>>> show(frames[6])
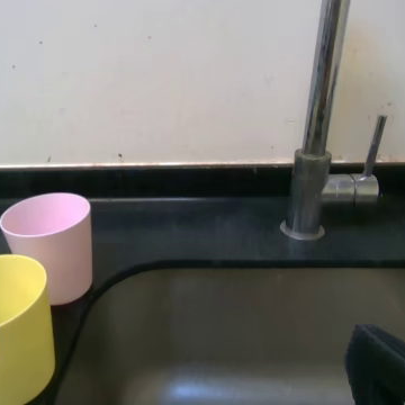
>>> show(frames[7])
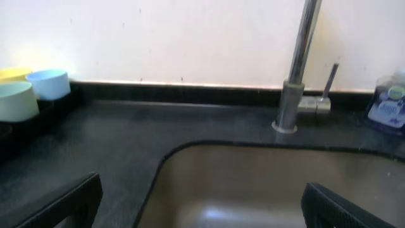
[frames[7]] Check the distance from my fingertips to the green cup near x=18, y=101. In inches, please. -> 17.2
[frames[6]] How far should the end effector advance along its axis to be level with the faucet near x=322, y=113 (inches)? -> 11.3
